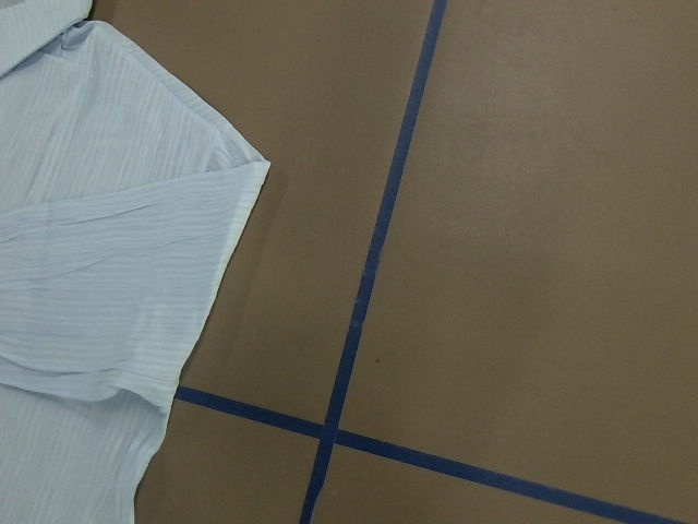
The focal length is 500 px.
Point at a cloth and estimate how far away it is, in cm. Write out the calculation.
Location: (129, 182)
Opposite edges: (134, 44), (134, 492)
Span in the image = 492 - 44 = 448 px
Real span: about 34.7 cm
Distance = focal length * real span / span in the image = 500 * 34.7 / 448 = 38.7 cm
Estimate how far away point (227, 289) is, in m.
0.375
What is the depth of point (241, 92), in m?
0.401
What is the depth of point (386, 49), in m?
0.397
